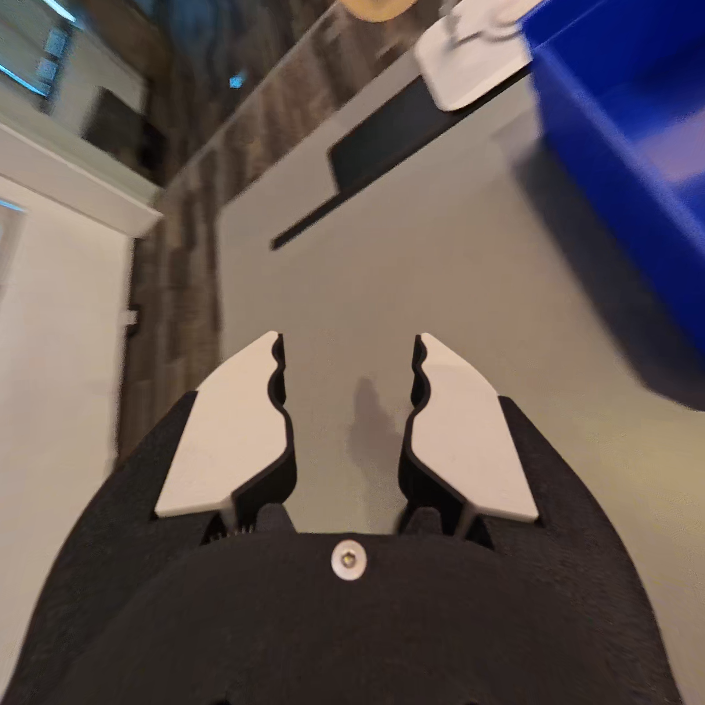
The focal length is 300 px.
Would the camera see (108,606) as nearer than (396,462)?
Yes

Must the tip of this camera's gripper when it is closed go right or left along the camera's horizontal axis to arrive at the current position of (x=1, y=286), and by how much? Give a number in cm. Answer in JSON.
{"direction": "left", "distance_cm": 234.3}

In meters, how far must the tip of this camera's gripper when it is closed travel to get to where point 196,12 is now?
5.571

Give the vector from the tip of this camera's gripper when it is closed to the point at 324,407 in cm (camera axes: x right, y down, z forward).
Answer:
(-3.4, 7.5, 21.6)

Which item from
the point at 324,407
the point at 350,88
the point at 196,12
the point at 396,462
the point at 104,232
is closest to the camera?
the point at 396,462

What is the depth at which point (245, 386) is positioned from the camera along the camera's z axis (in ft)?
0.304

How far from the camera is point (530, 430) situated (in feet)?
0.262

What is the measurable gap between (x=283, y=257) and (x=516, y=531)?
46.6 cm

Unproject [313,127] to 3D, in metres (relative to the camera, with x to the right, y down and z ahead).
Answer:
(-0.226, -1.315, 1.729)

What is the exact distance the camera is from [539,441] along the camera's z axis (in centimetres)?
7.7

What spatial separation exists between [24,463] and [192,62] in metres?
4.086

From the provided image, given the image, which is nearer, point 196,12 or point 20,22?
point 20,22

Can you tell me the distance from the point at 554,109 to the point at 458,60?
21.7cm

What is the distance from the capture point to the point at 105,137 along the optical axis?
2.725 meters

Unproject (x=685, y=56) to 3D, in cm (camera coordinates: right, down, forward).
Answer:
(27.7, -24.6, 24.6)

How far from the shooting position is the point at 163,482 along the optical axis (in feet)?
0.211

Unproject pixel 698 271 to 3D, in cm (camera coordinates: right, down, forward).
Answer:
(17.9, -4.2, 15.3)

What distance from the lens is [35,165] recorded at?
2189mm

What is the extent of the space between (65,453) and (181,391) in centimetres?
87.1

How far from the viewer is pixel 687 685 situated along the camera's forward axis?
17.6cm

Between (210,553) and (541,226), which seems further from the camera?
(541,226)

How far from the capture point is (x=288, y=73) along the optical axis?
2.034 meters

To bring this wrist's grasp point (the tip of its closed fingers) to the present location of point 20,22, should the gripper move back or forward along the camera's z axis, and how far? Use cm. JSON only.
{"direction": "forward", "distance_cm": 269.2}

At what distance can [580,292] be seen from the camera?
0.814 ft

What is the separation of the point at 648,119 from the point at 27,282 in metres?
3.166

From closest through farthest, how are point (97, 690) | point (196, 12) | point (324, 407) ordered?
point (97, 690) < point (324, 407) < point (196, 12)

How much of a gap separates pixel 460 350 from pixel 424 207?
0.180 metres
